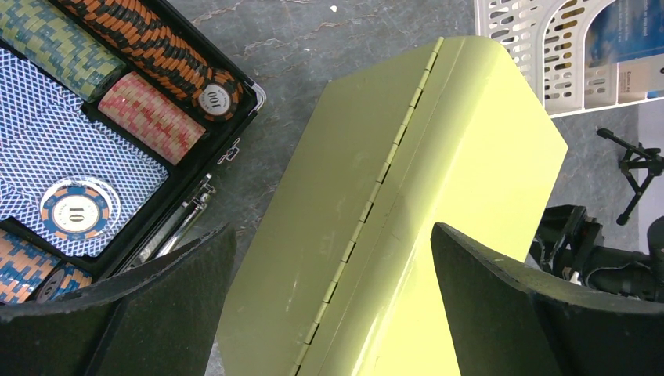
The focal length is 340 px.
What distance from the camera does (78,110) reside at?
0.813 ft

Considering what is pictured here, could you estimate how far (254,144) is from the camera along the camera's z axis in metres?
0.334

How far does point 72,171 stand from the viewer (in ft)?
0.820

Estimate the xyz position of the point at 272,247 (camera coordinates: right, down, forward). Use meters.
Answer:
(-0.056, 0.050, 0.291)

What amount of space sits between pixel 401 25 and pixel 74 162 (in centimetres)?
35.1

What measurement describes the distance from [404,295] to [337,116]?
17.3cm

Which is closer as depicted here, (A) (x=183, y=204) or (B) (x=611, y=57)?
(A) (x=183, y=204)

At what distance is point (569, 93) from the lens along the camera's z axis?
1.440 ft

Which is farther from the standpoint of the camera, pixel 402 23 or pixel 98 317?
pixel 402 23

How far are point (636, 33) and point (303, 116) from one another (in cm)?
38.6

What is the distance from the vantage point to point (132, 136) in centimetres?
26.9

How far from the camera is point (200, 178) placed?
11.01 inches

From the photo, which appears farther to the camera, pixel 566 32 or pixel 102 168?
pixel 566 32

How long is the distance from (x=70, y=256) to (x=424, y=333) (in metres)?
0.262

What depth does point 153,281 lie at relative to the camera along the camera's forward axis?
8.4cm

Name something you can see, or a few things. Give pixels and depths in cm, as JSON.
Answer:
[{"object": "blue chip", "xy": [78, 213], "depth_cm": 24.7}, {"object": "open black poker case", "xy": [235, 117], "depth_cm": 28.9}]

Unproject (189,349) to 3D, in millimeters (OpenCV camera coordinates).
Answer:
(-44, 48, 101)

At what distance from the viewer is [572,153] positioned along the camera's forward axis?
576mm
